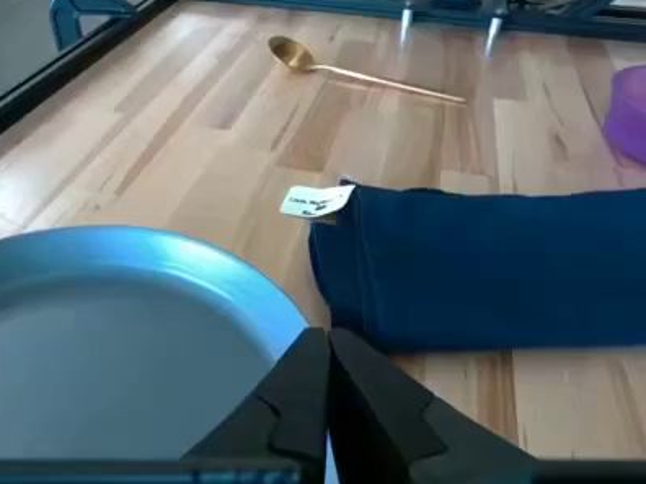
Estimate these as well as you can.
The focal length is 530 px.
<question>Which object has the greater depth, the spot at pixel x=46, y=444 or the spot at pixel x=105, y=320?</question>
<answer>The spot at pixel x=105, y=320.</answer>
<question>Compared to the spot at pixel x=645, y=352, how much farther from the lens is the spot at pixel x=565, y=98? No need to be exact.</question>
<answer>24 cm.</answer>
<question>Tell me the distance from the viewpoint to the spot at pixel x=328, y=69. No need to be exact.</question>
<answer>56 cm.</answer>
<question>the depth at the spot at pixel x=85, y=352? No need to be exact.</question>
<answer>27 cm.</answer>
